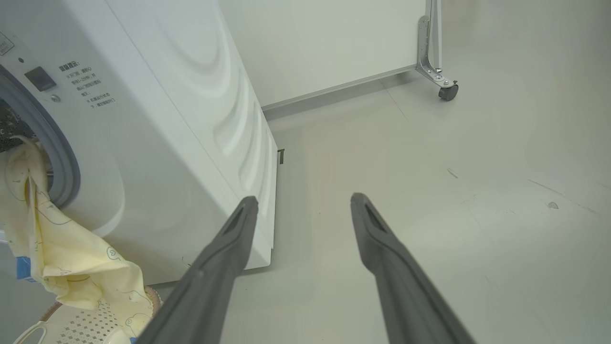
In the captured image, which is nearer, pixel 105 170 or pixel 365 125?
pixel 105 170

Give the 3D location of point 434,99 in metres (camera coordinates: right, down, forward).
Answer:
(0.450, -0.258, 0.823)

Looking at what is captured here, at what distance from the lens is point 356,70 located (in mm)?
872

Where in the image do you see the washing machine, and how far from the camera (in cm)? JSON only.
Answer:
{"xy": [191, 120], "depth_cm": 32.4}

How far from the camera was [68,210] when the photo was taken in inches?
14.89

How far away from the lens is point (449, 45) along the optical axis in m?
1.09

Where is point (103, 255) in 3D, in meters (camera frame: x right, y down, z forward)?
(-0.337, 0.137, 0.383)

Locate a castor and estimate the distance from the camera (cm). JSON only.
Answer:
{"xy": [449, 91], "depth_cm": 77.6}

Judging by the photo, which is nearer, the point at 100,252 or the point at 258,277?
the point at 100,252

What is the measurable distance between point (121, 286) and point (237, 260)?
0.48m

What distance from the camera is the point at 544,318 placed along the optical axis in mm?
348

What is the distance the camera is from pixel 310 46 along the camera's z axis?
796 mm

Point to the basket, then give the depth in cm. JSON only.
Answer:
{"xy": [81, 325], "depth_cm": 46.3}

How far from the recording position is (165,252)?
0.45 meters

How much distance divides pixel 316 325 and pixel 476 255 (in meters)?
0.33

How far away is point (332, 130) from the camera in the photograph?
2.768ft

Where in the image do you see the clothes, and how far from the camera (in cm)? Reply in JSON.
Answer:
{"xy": [71, 257], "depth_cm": 36.4}

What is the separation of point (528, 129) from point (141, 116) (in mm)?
863

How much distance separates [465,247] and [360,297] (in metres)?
0.23

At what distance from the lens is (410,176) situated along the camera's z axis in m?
0.61

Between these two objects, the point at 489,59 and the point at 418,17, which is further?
the point at 489,59
